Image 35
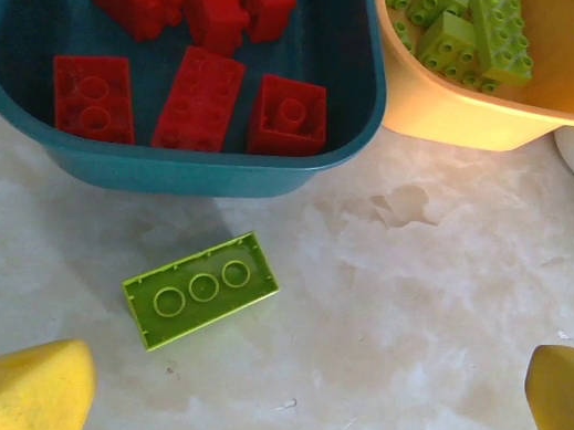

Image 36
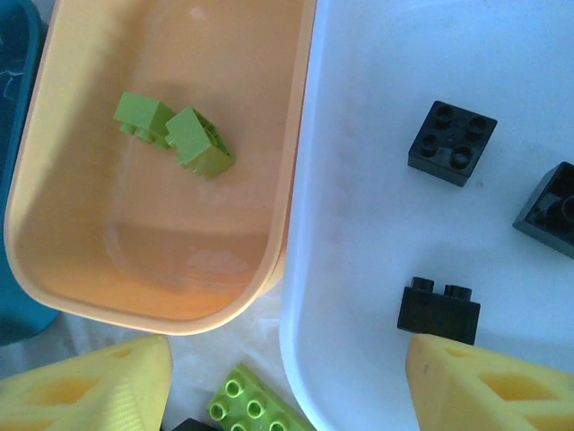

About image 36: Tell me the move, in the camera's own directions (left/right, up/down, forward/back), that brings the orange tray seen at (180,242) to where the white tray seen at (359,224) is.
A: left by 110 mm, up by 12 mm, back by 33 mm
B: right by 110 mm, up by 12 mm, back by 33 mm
B: right by 110 mm, up by 12 mm, back by 33 mm
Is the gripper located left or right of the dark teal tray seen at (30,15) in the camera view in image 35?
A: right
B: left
A: right
